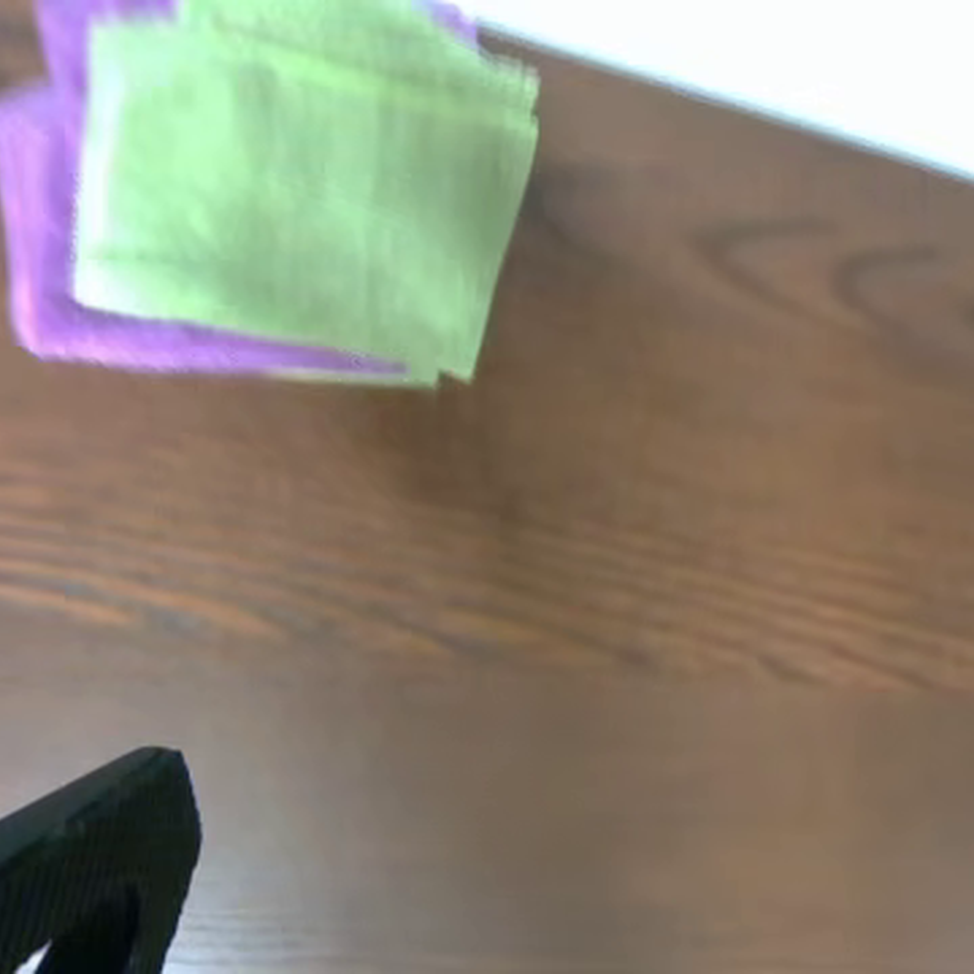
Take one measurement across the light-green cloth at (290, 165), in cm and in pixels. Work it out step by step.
Real size ≈ 15.4 cm
Edge pixels: (87, 123), (514, 212)
Size in the image = √((514 - 87)² + (212 - 123)²) = 436 px
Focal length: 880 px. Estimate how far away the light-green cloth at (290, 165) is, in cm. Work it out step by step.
Depth = focal length × real size / size in the image = 880 × 15.4 / 436 = 31.1 cm
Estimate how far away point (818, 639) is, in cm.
48.4
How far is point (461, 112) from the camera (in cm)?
34.7
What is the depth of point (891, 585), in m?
0.507
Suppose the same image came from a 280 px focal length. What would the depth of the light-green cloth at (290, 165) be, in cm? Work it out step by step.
Depth = focal length × real size / size in the image = 280 × 15.4 / 436 = 9.9 cm
